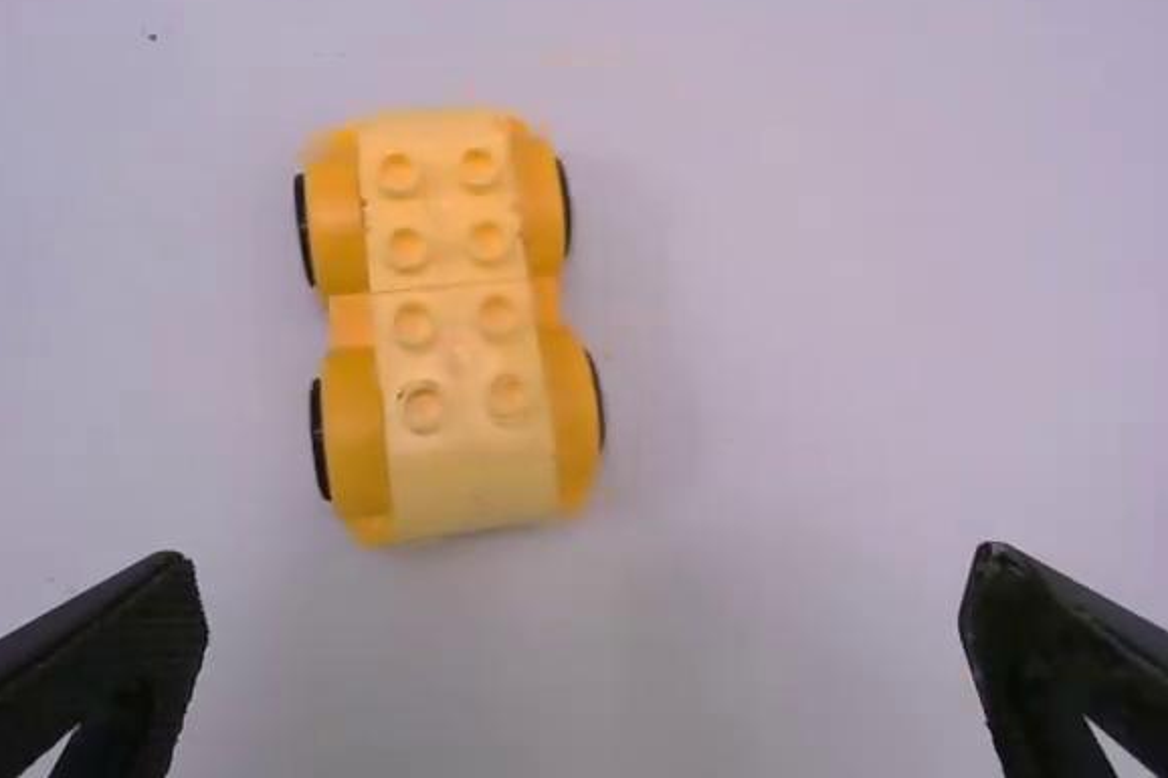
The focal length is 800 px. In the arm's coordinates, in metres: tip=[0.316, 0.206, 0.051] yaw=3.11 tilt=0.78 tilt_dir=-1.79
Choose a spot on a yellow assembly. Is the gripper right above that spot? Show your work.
Yellow assembly: pixel (457, 405)
Spot straight below the gripper: (507, 576)
Error right in the picture ≈ -0.014 m
Error up in the picture ≈ 0.032 m
Picture right, in the arm's axes = (cos(yaw), sin(yaw)) = (cos(3.11), sin(3.11)) = (-1.000, 0.032)
Picture up, in the arm's axes = (-sin(yaw), cos(yaw)) = (-0.032, -1.000)
Move = error right × picture right + error up × picture up = -0.014 × (-1.000, 0.032) + 0.032 × (-0.032, -1.000) = (0.013, -0.032) m
New position = tip + move = (0.316, 0.206) + (0.013, -0.032) = (0.329, 0.174) m
Length of the move = √(0.013² + (-0.032)²) = 0.035 m
Lined up (within 0.02 m)? 0.035 ≥ 0.02, so no
